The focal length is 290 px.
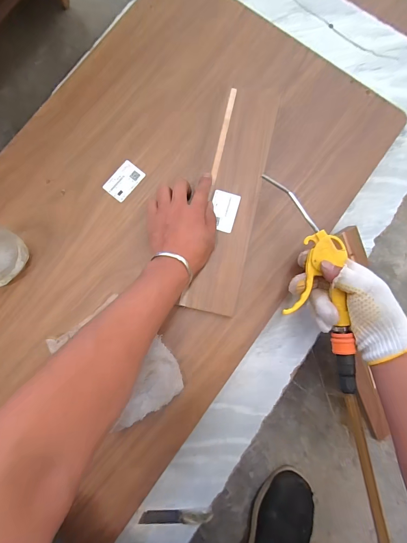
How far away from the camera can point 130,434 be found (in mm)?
413

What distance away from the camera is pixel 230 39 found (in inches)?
19.26

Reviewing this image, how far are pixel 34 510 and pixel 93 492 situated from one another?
27.1 centimetres

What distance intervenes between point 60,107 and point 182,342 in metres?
0.430

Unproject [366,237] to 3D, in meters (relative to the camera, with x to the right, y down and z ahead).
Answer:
(0.266, -0.055, 0.468)

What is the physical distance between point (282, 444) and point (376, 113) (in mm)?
610

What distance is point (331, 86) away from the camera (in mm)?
483

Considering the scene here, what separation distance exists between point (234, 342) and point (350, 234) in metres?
0.240

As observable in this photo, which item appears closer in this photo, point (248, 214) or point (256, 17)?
point (248, 214)

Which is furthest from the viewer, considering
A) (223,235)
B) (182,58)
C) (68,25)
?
(68,25)

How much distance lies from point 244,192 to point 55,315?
0.343 metres

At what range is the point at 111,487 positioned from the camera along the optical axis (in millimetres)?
408

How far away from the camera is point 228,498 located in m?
0.530

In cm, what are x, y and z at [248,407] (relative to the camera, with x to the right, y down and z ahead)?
(6.9, 20.7, 43.9)

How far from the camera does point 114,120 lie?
0.474m

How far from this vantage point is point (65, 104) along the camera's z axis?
1.547 ft

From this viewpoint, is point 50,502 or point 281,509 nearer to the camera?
point 50,502

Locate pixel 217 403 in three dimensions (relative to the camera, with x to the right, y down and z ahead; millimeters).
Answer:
(21, 203, 442)

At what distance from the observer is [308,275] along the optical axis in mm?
383

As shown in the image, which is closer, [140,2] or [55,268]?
[55,268]

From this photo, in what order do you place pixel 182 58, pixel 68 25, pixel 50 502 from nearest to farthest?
pixel 50 502 → pixel 182 58 → pixel 68 25

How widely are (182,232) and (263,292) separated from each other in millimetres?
156

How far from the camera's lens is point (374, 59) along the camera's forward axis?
50.7 cm
